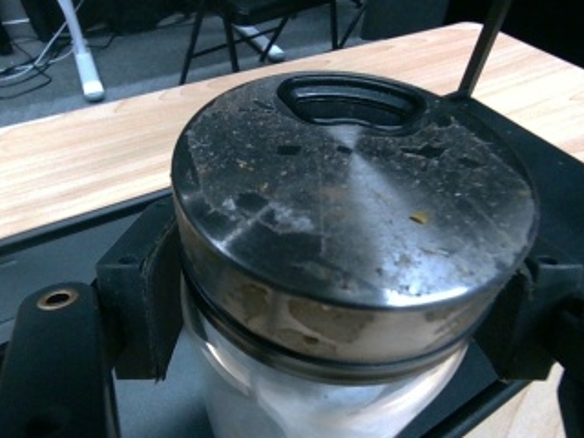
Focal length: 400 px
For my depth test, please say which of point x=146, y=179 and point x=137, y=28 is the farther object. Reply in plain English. Point x=137, y=28 is further.
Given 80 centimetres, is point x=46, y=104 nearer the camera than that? no
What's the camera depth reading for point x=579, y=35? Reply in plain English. 102.0 centimetres.
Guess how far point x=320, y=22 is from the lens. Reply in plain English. Estimated at 206.8 centimetres.
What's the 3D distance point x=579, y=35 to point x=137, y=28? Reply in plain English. Approximately 185.6 centimetres.
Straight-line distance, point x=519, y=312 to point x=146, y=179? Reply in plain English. My estimate is 26.0 centimetres.
